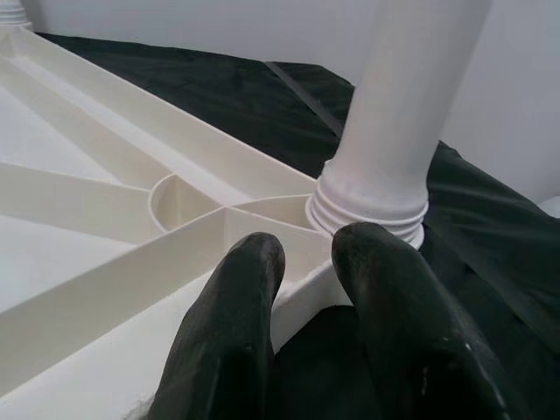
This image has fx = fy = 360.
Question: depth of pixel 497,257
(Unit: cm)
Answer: 22.6 centimeters

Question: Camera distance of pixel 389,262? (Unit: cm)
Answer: 7.2 centimeters

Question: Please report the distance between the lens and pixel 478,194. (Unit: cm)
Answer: 30.1 centimeters

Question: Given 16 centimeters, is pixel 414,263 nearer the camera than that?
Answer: yep

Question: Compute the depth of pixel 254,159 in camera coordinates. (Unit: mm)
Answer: 189 millimeters

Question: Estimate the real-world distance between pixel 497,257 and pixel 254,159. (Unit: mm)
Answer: 168 millimeters

